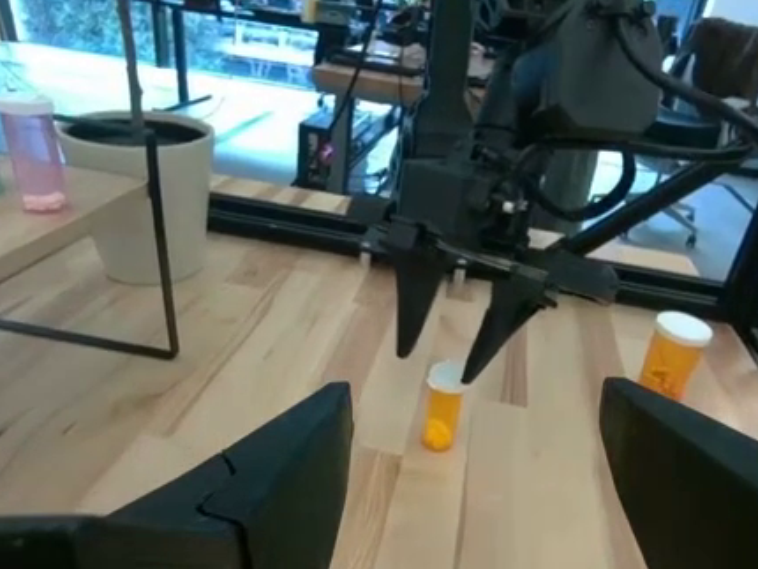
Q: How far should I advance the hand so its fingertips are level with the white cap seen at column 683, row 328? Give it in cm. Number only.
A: 34.3
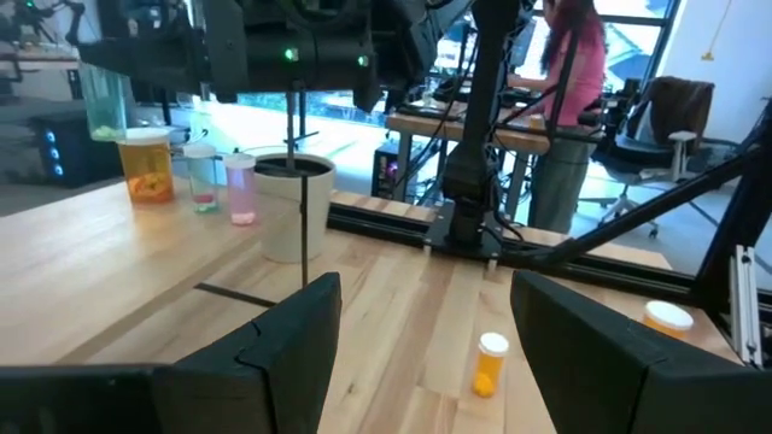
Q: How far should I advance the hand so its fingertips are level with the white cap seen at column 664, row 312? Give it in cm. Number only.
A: 27.5
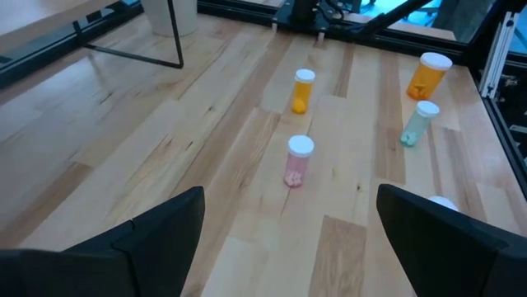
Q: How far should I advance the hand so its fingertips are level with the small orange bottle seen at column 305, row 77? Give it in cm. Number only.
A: 27.8
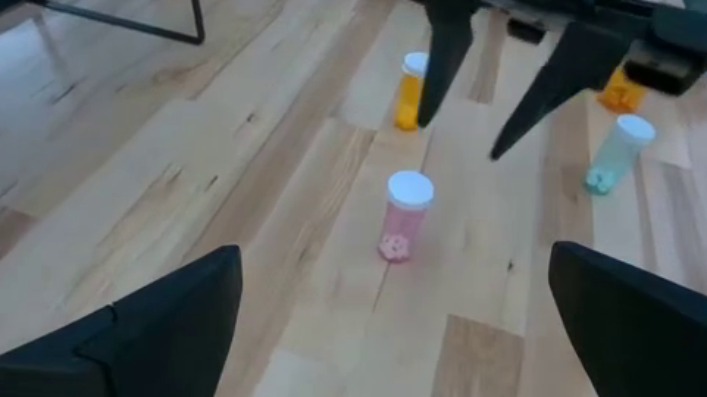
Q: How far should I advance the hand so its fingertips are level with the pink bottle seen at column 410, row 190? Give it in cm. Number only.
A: 15.7
